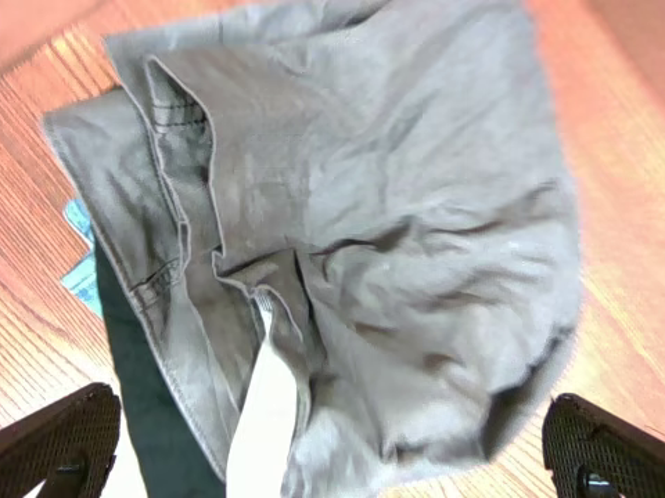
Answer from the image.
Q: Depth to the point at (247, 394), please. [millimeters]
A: Approximately 229 mm
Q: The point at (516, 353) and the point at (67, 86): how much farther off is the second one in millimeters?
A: Approximately 79 mm
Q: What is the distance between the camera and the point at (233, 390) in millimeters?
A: Approximately 228 mm
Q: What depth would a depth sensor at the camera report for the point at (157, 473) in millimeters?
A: Approximately 262 mm
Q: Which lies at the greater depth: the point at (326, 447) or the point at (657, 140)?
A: The point at (657, 140)
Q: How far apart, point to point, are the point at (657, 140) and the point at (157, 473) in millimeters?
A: Approximately 502 mm
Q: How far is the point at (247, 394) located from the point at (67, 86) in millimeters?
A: Approximately 298 mm
